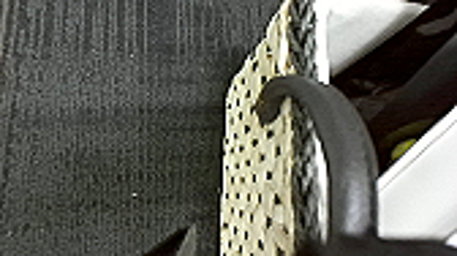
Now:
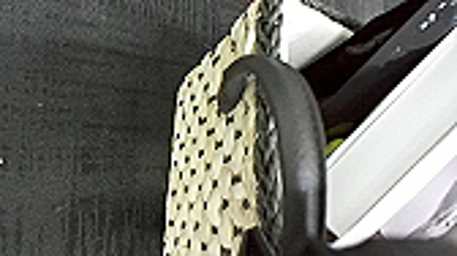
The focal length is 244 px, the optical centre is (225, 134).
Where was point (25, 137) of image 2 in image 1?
[118, 244]
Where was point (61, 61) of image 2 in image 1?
[157, 132]
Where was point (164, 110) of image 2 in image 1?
hidden
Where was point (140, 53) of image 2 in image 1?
hidden
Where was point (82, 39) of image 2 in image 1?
[180, 100]
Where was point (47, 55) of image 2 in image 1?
[142, 128]
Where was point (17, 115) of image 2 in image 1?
[108, 214]
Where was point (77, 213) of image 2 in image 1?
out of view
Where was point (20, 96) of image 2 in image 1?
[111, 187]
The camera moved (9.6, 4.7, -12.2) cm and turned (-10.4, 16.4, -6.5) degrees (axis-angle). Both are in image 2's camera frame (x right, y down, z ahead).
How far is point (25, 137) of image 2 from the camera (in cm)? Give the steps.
In image 1: (118, 244)
Lens distortion: small
With the camera's turn undone = (118, 244) rotated by (10.4, -16.4, 6.5) degrees = (19, 192)
Shift in y = 192 - 137 = 55 px
Pixels from centre = 192 - 134 = 58 px
Depth = (focal length * move down - pixels from centre * move ahead) / shift = (244 * 4.7 - 58 * (-12.2)) / 55 = (1146.8 - (-707.6)) / 55 = 1854.4 / 55 = 33.7 cm
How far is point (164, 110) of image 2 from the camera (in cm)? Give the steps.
In image 1: hidden, so can't triangulate
Depth by eye: about 43.7 cm
